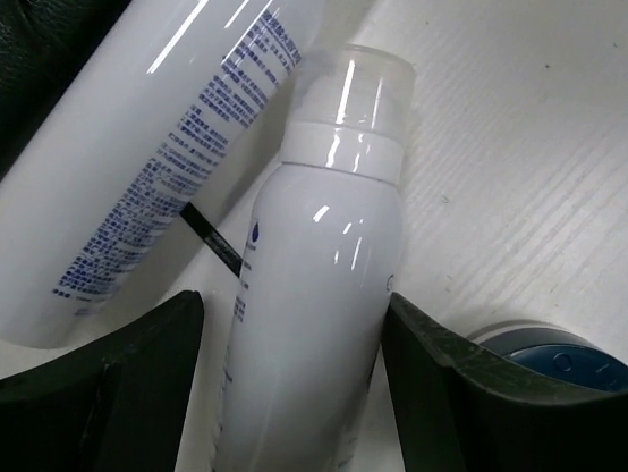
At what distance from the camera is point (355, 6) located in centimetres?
14.2

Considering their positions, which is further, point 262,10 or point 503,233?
point 503,233

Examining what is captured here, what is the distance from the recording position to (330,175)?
114 millimetres

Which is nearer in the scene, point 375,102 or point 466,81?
point 375,102

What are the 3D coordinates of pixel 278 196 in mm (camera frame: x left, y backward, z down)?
(9, -115, -10)

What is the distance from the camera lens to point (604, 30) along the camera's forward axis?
138 millimetres

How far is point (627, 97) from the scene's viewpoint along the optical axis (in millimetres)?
139

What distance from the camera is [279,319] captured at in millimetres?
112

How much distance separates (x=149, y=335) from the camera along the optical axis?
0.103m

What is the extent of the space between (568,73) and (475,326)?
0.085 meters

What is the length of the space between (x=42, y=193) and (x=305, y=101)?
0.071 meters

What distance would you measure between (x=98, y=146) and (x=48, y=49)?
42 millimetres

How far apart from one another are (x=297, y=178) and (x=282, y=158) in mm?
11

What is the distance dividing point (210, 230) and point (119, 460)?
0.080 metres

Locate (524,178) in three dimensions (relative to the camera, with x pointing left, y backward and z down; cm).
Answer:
(-6.7, -14.2, -1.8)

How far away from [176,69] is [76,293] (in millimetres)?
64

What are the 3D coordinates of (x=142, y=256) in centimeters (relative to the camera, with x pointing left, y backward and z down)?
(4.9, -12.6, 0.6)

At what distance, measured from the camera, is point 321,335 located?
112 millimetres

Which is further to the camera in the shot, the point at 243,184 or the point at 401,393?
the point at 243,184

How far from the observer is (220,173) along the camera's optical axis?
14.8 cm

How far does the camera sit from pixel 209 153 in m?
0.116
